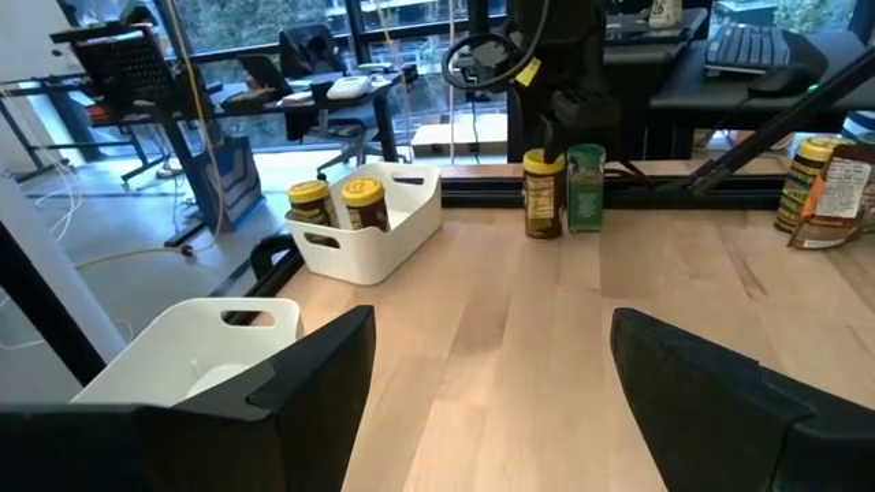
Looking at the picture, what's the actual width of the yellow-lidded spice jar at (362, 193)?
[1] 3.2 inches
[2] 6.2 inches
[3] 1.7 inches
[3] 1.7 inches
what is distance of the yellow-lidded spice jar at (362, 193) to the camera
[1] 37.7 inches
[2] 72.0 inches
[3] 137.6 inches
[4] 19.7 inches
[4] 19.7 inches
